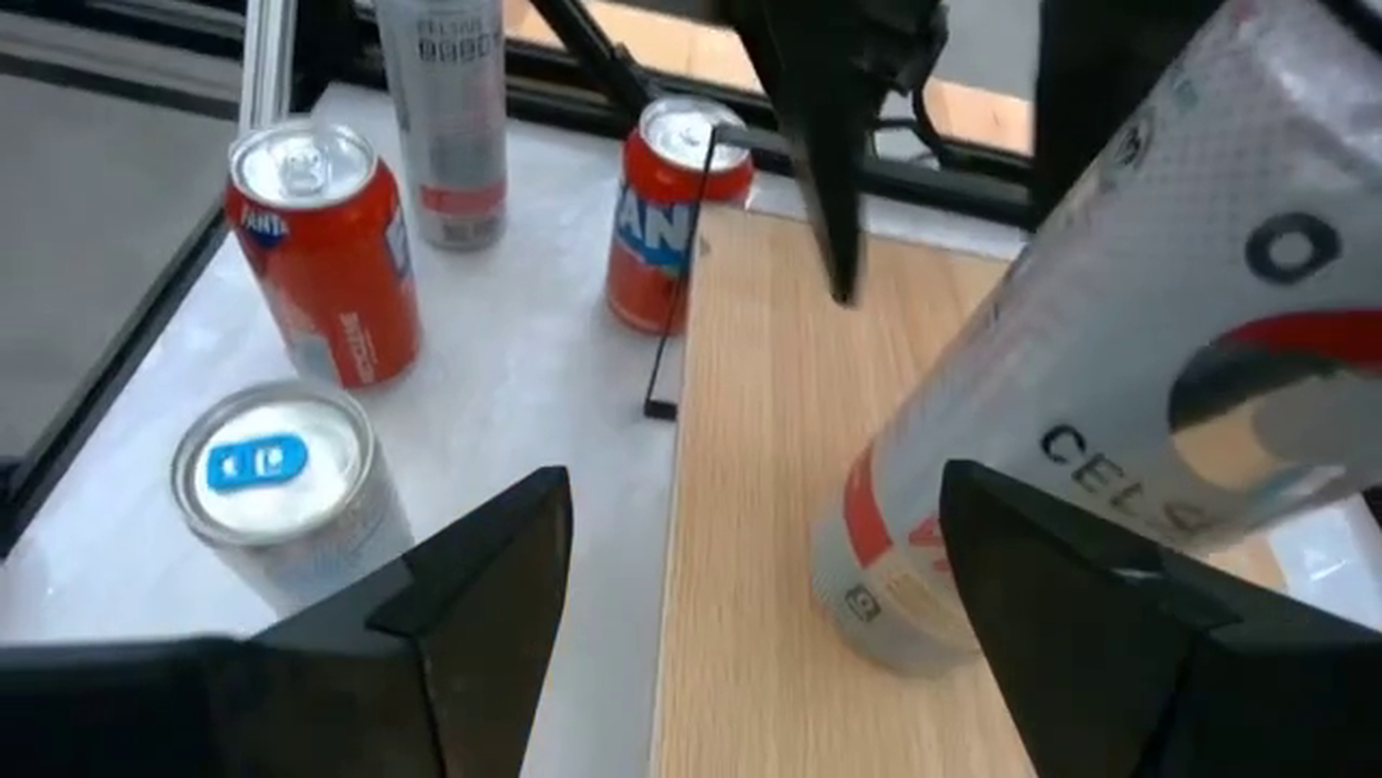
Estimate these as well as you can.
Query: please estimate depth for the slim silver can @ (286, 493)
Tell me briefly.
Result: 19.0 cm or so.
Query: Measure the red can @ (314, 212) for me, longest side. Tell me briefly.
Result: Maybe 12.4 cm.
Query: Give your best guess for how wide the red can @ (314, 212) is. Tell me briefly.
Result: Just about 6.2 cm.
